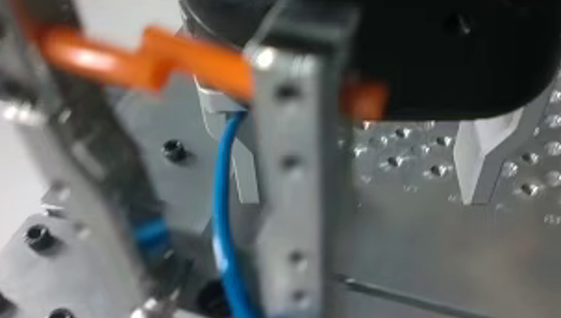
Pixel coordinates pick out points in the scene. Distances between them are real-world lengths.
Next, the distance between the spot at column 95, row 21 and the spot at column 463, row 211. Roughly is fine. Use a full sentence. The distance of the spot at column 95, row 21 from the spot at column 463, row 211 is about 1520 millimetres.
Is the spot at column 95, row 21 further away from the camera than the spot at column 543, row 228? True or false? true
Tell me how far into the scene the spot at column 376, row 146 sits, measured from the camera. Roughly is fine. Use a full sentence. In this image, the depth of the spot at column 376, row 146 is roughly 266 millimetres.
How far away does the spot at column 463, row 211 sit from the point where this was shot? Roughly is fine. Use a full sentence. The spot at column 463, row 211 appears at a camera distance of 236 millimetres.
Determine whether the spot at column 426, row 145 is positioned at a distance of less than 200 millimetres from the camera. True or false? false
